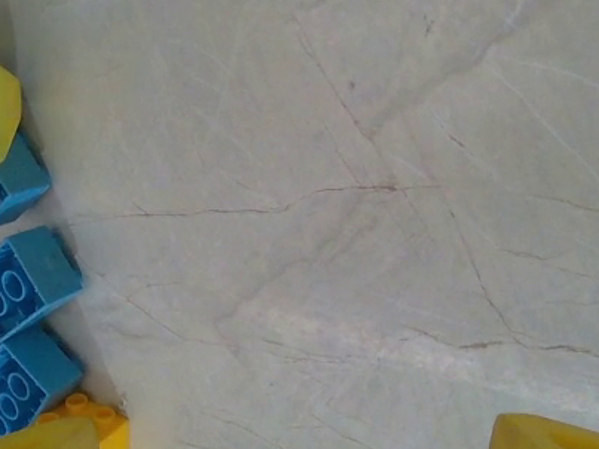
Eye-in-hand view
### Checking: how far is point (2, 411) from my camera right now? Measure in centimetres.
25.7 centimetres

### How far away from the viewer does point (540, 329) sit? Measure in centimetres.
16.6 centimetres

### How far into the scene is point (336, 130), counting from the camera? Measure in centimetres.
17.7 centimetres

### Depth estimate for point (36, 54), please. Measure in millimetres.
222 millimetres

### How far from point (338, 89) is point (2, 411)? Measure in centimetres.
20.9 centimetres

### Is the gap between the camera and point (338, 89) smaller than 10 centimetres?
no

